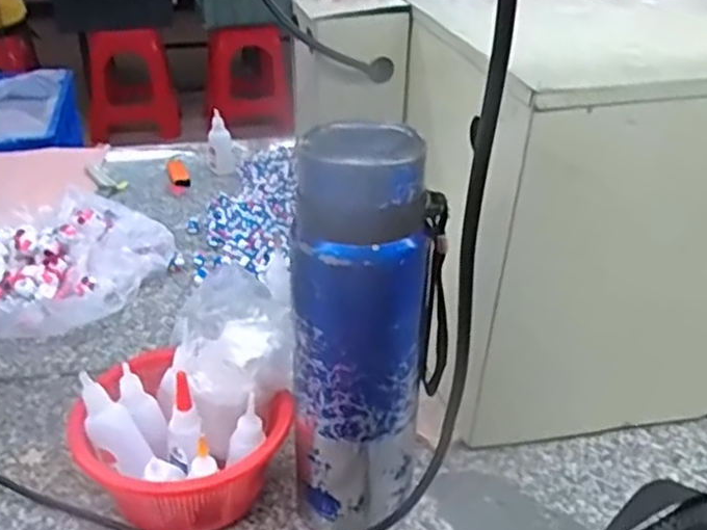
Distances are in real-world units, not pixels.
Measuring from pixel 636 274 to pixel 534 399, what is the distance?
0.119 m

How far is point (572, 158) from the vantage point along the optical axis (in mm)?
454

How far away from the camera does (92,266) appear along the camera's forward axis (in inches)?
29.82

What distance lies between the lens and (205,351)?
49.9 cm

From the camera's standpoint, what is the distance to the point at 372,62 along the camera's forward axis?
1.994 feet

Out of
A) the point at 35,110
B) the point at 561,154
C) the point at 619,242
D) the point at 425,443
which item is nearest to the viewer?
the point at 561,154

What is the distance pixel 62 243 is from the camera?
2.579 ft

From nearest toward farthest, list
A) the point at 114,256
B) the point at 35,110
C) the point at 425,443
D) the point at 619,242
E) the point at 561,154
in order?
the point at 561,154
the point at 619,242
the point at 425,443
the point at 114,256
the point at 35,110

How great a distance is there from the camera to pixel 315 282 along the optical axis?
0.405 m

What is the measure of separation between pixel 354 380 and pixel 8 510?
0.930ft

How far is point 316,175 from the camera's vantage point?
390 millimetres

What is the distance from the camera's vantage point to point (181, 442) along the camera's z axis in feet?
1.646

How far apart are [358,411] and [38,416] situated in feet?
1.056

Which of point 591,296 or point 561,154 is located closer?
point 561,154

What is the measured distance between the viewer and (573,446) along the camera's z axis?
0.586 m

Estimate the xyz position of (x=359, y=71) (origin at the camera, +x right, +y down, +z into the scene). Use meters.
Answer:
(0.004, -0.160, 0.612)

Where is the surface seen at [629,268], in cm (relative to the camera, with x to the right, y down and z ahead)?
(18.9, 0.3, 52.2)

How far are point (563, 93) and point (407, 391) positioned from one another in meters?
0.194

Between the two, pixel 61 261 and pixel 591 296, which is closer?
pixel 591 296

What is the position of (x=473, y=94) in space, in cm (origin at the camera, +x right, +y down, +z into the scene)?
(8.0, -11.5, 50.6)

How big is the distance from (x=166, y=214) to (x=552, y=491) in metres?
0.611

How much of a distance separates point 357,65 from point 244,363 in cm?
27.1

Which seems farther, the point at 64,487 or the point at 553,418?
the point at 553,418
